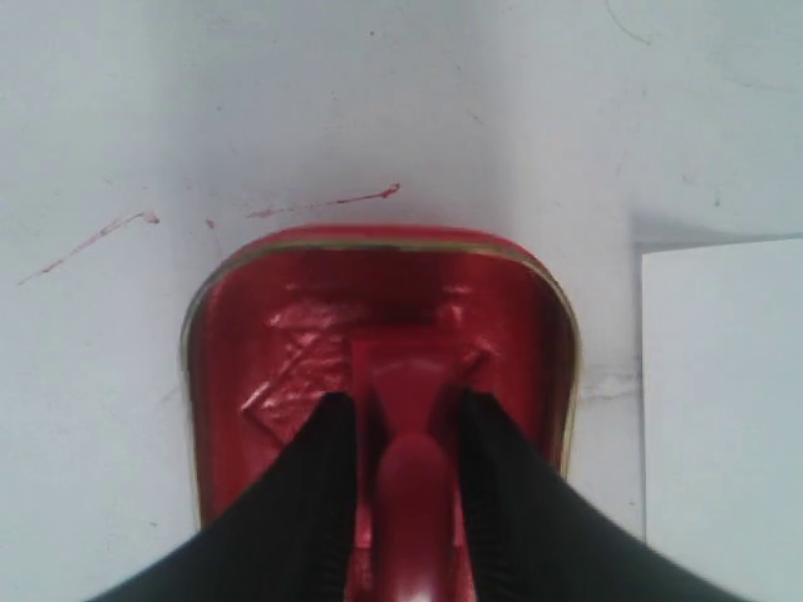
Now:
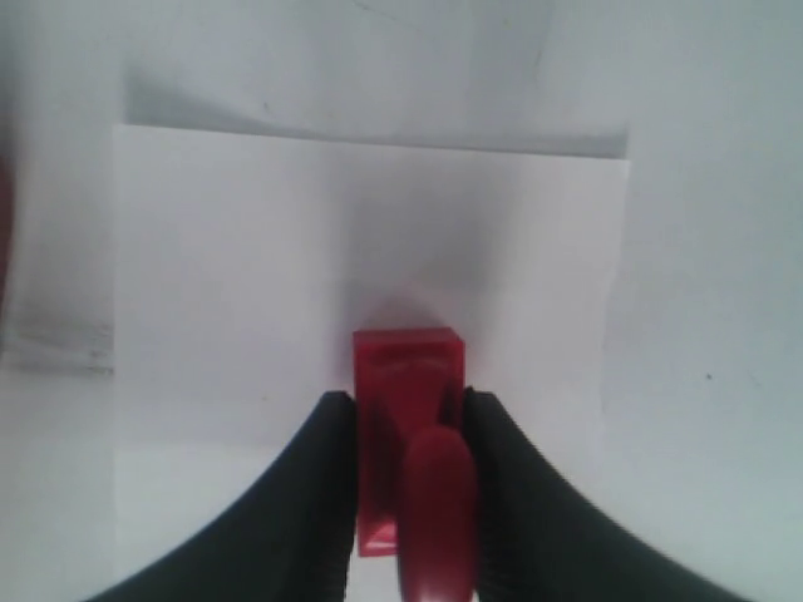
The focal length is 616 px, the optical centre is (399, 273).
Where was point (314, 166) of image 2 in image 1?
[744, 237]
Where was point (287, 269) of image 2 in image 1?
[736, 310]
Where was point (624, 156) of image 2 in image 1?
out of view
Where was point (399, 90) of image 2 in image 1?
[794, 173]
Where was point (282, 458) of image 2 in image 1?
on the gripper
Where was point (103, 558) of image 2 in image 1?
[645, 526]
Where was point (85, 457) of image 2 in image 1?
[624, 459]
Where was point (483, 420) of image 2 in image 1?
on the gripper
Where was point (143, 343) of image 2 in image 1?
[650, 377]
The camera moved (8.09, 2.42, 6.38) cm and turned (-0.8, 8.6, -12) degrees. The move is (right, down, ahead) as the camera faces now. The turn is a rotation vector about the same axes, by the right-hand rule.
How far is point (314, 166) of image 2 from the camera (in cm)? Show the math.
Match in image 1: (744, 237)
Lens distortion: small
Without the rotation = (744, 237) rotated by (0.8, -8.6, 12) degrees = (633, 290)
Parallax in x = 633 - 314 = 319 px
Pixels from centre = 633 - 399 = 234 px
Depth = (focal length * move right - pixels from centre * move ahead) / parallax = (616 * 8.09 - 234 * 6.38) / 319 = (4983.44 - 1492.92) / 319 = 3490.52 / 319 = 10.9 cm
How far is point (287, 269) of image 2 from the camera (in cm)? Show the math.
Match in image 1: (736, 310)
Lens distortion: small
Without the rotation = (736, 310) rotated by (0.8, -8.6, 12) degrees = (612, 355)
Parallax in x = 612 - 287 = 325 px
Pixels from centre = 612 - 399 = 213 px
Depth = (focal length * move right - pixels from centre * move ahead) / parallax = (616 * 8.09 - 213 * 6.38) / 325 = (4983.44 - 1358.94) / 325 = 3624.5 / 325 = 11.2 cm
